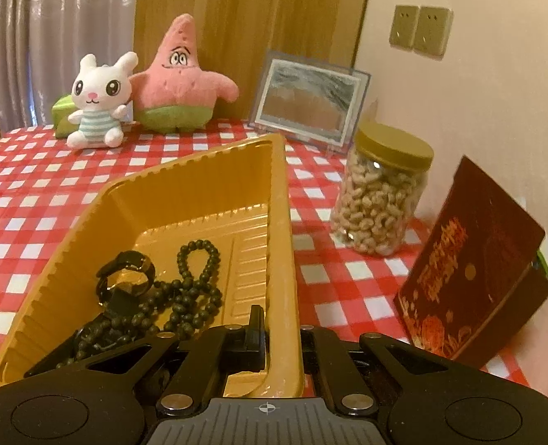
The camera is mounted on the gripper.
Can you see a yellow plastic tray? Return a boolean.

True

